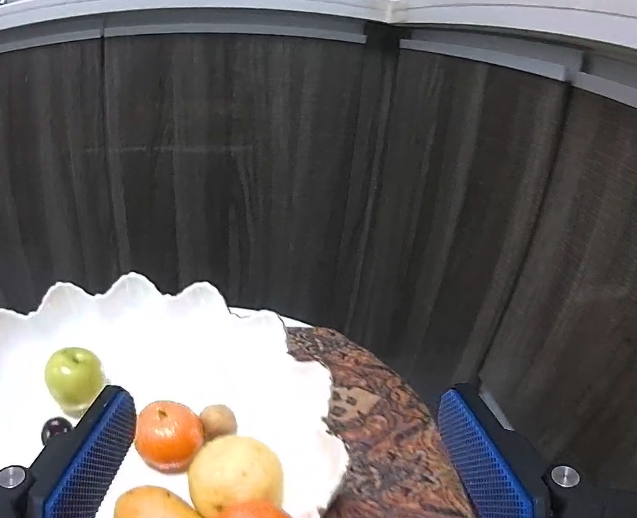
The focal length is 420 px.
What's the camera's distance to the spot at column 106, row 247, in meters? 0.662 meters.
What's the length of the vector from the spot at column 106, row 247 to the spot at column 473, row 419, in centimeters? 70.1 centimeters.
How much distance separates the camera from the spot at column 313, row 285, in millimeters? 796 millimeters.
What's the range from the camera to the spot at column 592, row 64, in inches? 10.1 inches.
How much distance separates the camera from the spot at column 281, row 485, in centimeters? 20.6 centimeters.
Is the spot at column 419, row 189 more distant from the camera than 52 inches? No.
